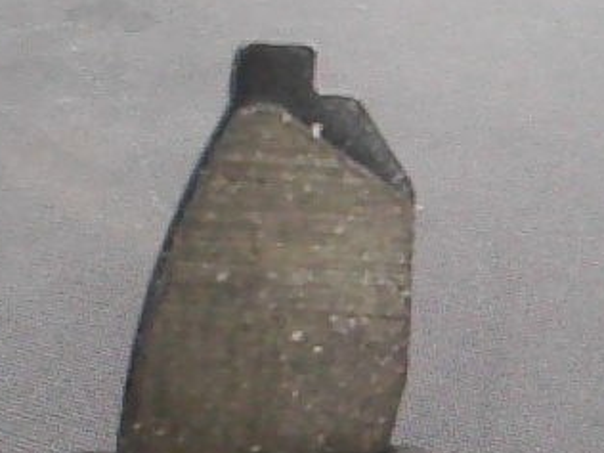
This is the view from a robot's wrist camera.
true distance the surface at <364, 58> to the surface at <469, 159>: 5.1 inches
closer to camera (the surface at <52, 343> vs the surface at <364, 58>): the surface at <52, 343>
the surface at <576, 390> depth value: 16.7 inches
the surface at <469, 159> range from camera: 22.1 inches
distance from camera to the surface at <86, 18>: 27.4 inches
